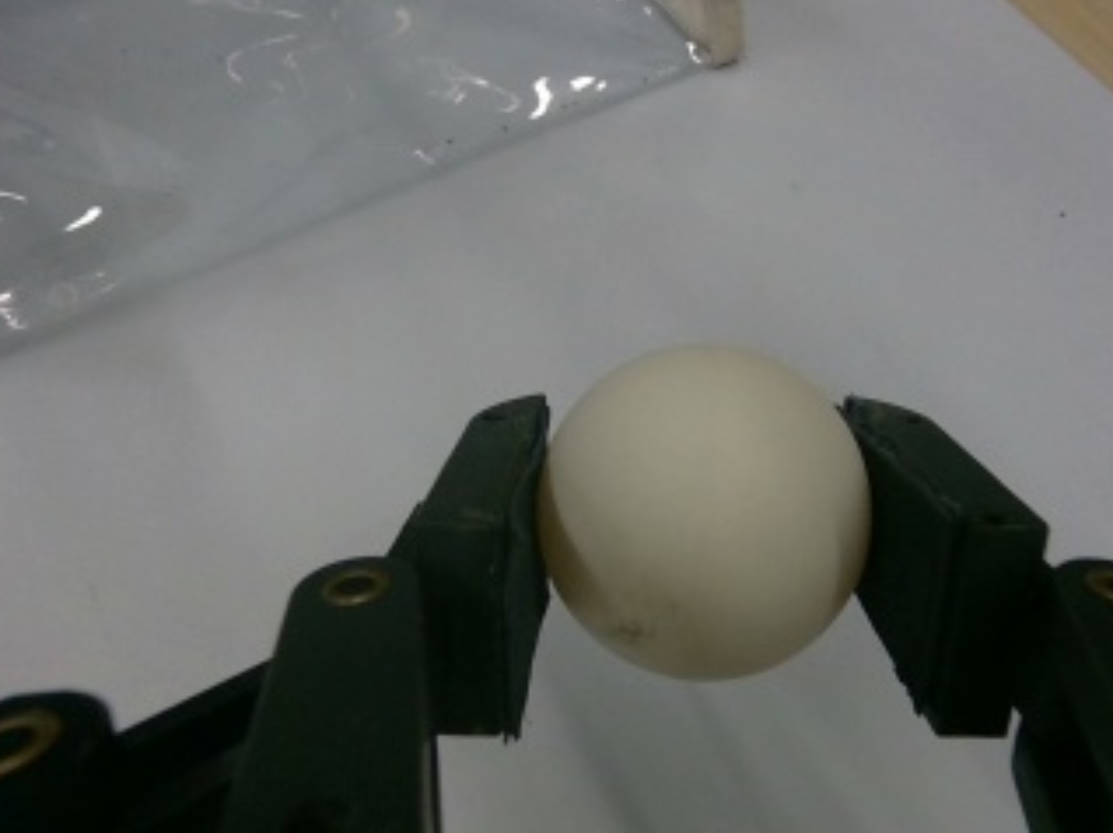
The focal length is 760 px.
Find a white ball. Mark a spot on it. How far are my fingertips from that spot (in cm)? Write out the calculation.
Where the fingertips would meet: at (692, 456), depth ≈ 11.2 cm
White ball: at (701, 509), depth ≈ 6.8 cm
Ahead = object depth - fingertip depth = 6.8 - 11.2 = -4.4 cm
Right of the fingertips ≈ -0.3 cm
Down from the fingertips ≈ 0.2 cm
Straight-line distance = √(ahead² + right² + down²) = √((-4.4)² + (-0.3)² + 0.2²) = 4.4 cm
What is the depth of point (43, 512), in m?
0.155
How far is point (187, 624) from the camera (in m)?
0.147
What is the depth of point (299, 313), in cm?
17.9
